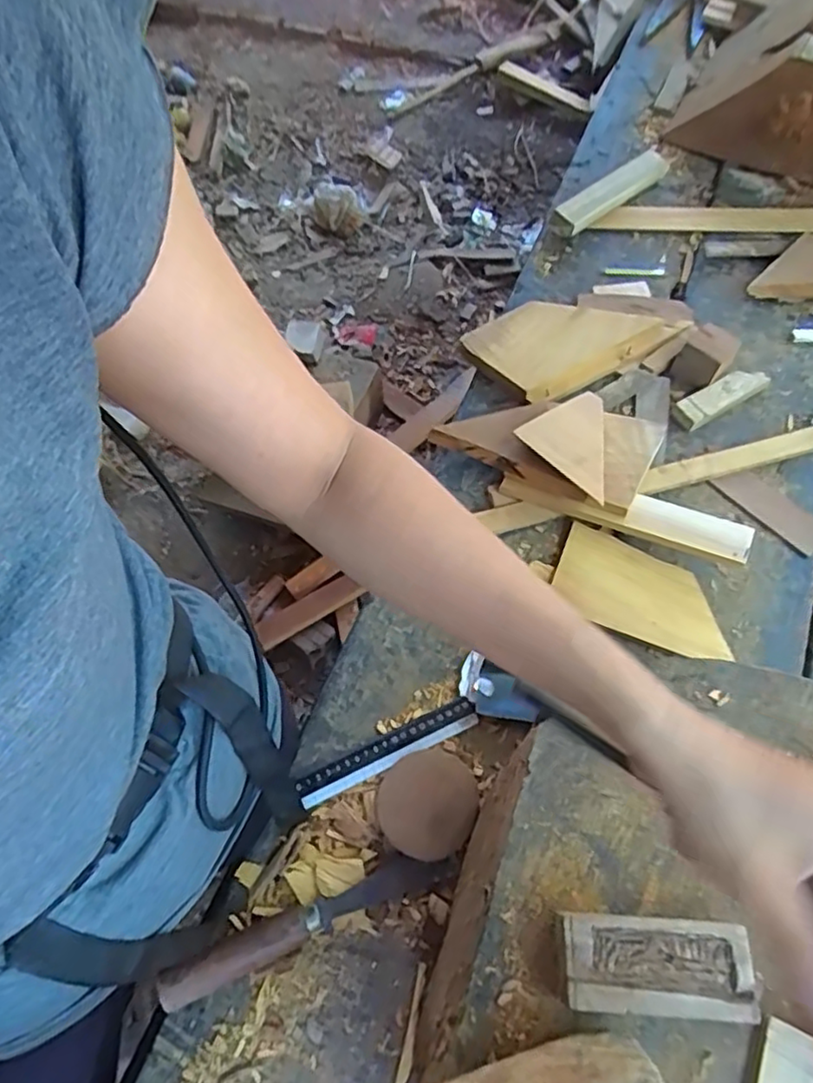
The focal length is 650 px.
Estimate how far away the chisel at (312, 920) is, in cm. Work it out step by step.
Endpoints: (157, 999), (452, 859)
Actual size ~ 27.9 cm
Apparent size = sqrt((452 - 157)**2 + (999 - 859)**2) = 327 px
Distance = focal length * actual size / apparent size = 650 * 27.9 / 327 = 55.5 cm
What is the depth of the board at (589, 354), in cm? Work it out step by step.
Endpoints: (462, 346), (691, 323)
Actual size ~ 29.9 cm
Apparent size = sqrt((691 - 462)**2 + (346 - 323)**2) = 230 px
Distance = focal length * actual size / apparent size = 650 * 29.9 / 230 = 84.5 cm
